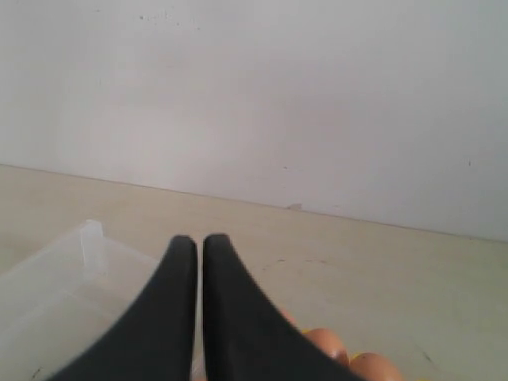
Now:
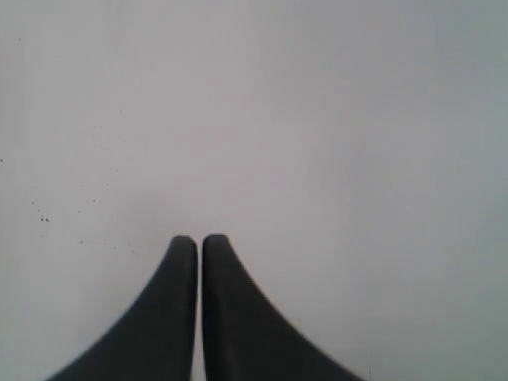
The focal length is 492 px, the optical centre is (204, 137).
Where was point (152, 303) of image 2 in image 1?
on the gripper
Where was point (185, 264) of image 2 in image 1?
on the gripper
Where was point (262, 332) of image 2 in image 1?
on the gripper
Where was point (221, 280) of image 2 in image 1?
on the gripper
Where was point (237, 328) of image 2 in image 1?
on the gripper
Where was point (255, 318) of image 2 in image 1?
on the gripper
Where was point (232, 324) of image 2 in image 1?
on the gripper
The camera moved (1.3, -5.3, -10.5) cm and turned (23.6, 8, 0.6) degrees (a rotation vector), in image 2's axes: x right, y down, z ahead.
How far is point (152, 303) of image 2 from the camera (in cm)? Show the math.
In image 1: it moves with the camera, so can't triangulate
Depth by eye ≈ 8.4 cm
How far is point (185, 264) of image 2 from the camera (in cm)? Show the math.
In image 1: it moves with the camera, so can't triangulate
Depth by eye ≈ 10.2 cm
